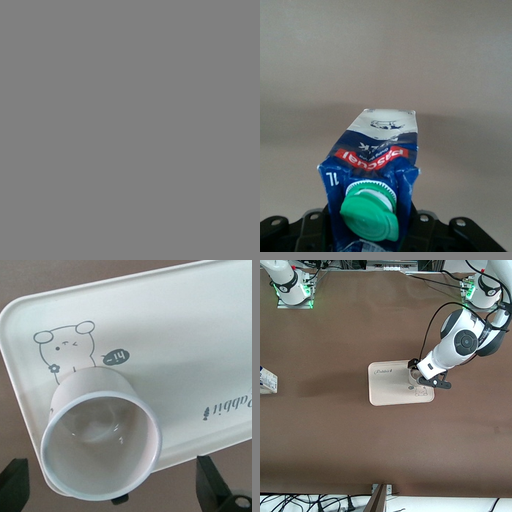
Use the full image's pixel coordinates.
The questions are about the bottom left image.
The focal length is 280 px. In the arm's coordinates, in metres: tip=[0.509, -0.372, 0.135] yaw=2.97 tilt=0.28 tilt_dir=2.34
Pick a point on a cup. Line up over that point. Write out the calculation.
Cup: pixel (100, 445)
Going straight down, the gripper lands at: (91, 383)
Offset right in the image ≈ 0.004 m
Offset up in the image ≈ -0.060 m
Image right, in the arm's axes = (cos(yaw), sin(yaw)) = (cos(2.97), sin(2.97)) = (-0.985, 0.171)
Image up, in the arm's axes = (-sin(yaw), cos(yaw)) = (-0.171, -0.985)
Move = offset right * image right + offset up * image up = 0.004 * (-0.985, 0.171) + (-0.060) * (-0.171, -0.985) = (0.006, 0.060) m
Target = tip + move = (0.509, -0.372) + (0.006, 0.060) = (0.515, -0.312) m
Length of the move = sqrt(0.006^2 + 0.060^2) = 0.060 m
Lined up before moving (within 0.02 m)? 0.060 >= 0.02, so no
